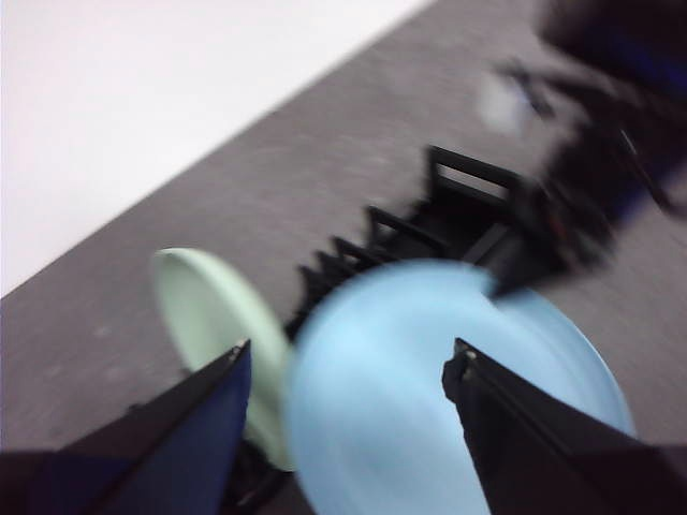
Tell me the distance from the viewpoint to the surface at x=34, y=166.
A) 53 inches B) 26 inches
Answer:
B)
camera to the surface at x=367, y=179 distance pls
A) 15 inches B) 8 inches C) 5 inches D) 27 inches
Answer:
D)
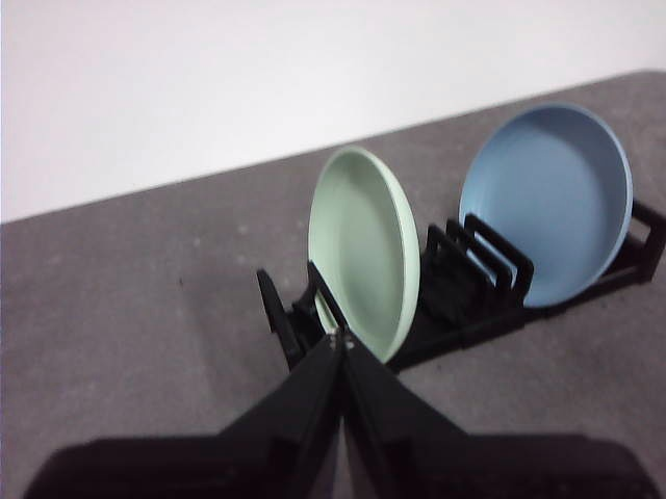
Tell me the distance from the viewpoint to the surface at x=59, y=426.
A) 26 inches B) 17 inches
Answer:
B)
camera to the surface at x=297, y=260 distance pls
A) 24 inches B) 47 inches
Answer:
A)
